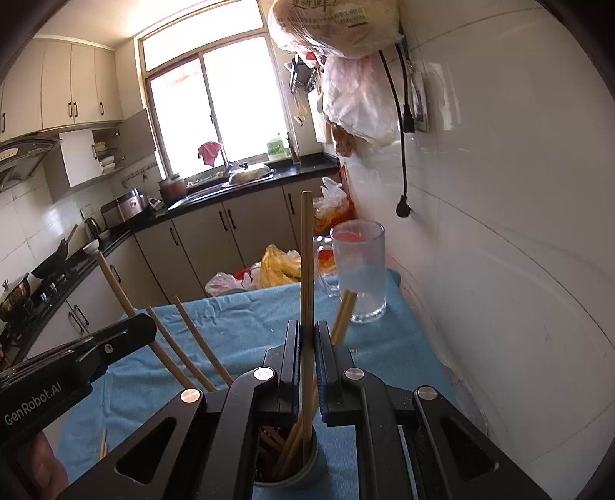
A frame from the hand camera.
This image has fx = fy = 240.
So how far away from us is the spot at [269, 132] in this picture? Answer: It's about 64.5 in away.
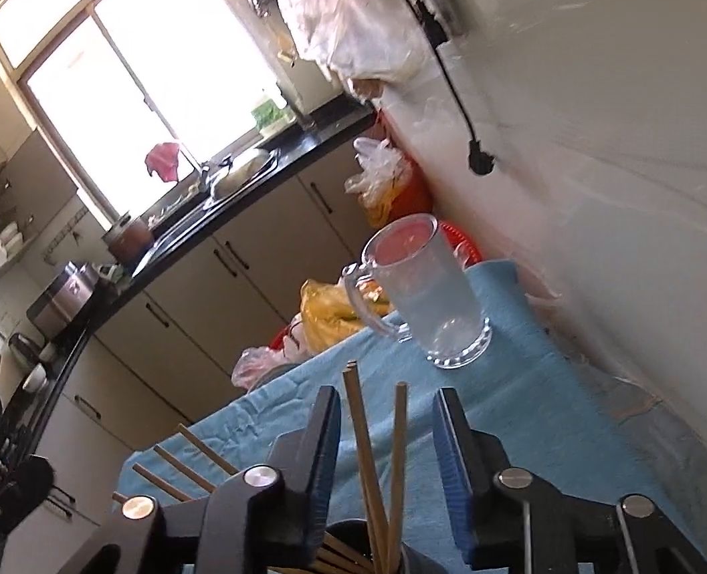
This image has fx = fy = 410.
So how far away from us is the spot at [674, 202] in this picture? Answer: It's about 9.1 in away.
